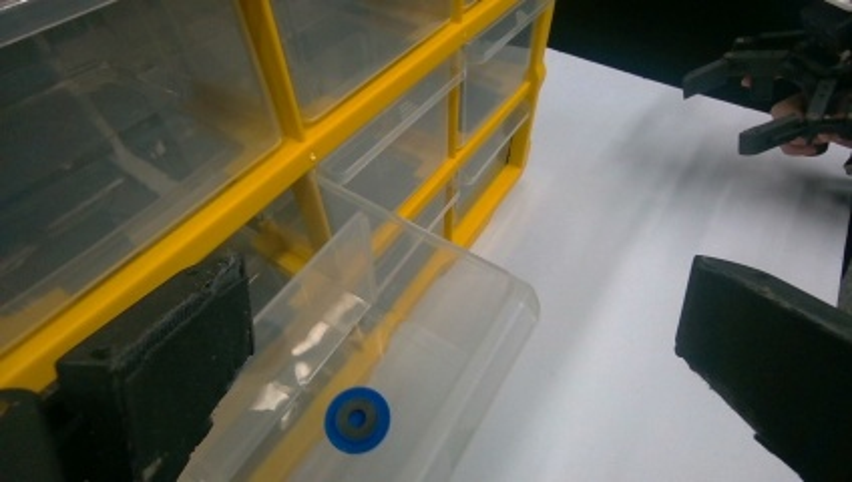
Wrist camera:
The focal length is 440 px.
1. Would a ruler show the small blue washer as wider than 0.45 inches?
Yes
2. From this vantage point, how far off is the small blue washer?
Approx. 7.6 inches
